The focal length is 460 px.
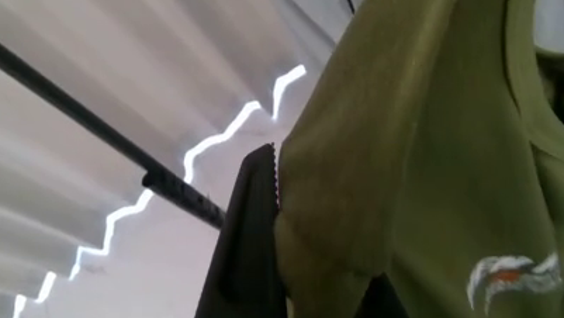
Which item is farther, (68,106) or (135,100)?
(135,100)

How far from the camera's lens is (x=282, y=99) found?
1.595 m

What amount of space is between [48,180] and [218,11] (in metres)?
0.753

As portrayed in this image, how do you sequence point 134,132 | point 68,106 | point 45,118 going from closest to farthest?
point 68,106
point 45,118
point 134,132

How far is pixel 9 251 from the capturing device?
1439mm

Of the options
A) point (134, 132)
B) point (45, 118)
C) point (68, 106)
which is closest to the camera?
point (68, 106)

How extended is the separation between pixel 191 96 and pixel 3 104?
55.3 cm

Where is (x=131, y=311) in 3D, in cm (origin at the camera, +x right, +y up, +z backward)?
(-49.6, -50.3, -144.5)

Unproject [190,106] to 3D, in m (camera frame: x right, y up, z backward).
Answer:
(-0.305, 0.174, -1.495)

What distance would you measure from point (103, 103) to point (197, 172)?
43.5 centimetres

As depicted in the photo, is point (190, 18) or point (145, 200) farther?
point (145, 200)

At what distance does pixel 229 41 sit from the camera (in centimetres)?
135.9

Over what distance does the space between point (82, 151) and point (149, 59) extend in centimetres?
36.5

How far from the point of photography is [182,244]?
1.494 meters

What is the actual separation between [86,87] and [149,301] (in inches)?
27.69

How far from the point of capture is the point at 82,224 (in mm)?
1558

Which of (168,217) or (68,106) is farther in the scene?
(168,217)

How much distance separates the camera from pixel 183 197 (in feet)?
2.321

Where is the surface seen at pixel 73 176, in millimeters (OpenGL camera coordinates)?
(-681, -57, -1431)

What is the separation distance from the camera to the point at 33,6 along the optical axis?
103.7 cm

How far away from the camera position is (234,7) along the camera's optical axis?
4.285 ft

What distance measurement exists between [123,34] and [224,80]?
1.241ft

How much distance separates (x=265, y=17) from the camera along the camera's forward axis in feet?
4.521
